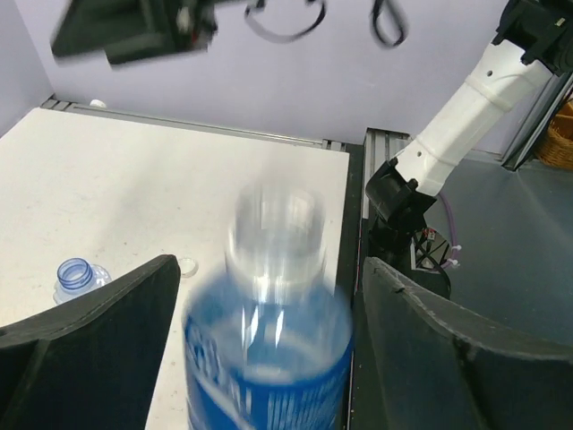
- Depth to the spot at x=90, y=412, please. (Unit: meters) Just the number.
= 0.082
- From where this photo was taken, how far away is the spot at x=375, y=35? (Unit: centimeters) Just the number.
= 69.4
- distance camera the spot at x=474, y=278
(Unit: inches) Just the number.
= 23.9
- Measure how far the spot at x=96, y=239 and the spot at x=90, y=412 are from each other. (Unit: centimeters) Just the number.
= 59.5
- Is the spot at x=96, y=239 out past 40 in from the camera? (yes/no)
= No.
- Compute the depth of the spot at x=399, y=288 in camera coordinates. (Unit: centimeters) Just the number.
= 10.7
